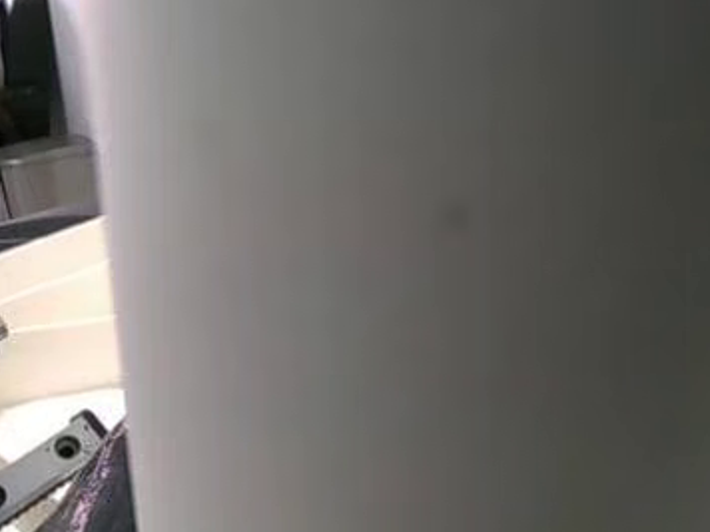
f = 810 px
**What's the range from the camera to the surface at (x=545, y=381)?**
~47mm

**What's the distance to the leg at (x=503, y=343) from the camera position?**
~47mm

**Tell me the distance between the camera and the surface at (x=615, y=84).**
~42mm

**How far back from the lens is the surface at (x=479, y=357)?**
~47mm

